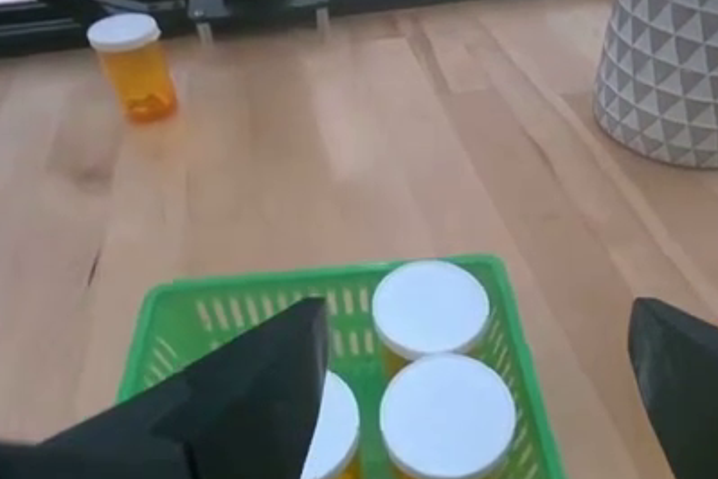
**If I jog the gripper right, will it be heading away from the basket at (198,310)? True or false?**
True.

**Straight-line check: does the round white cap at (429,298) lie within 0.07 m of the fingertips? True or false?**
False.

